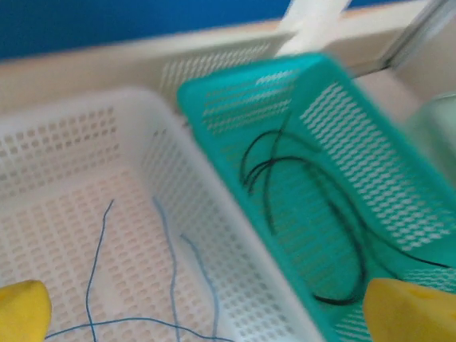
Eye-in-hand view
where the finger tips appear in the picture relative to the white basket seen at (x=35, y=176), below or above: Below
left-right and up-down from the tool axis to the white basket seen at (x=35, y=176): Left by 18.8 centimeters and down by 7.5 centimeters
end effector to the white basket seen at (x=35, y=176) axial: 24.4 centimeters
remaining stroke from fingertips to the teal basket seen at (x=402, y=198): 29.9 centimeters
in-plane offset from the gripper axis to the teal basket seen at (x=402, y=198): Right by 26.6 centimeters and down by 13.1 centimeters
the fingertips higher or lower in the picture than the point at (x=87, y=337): Higher
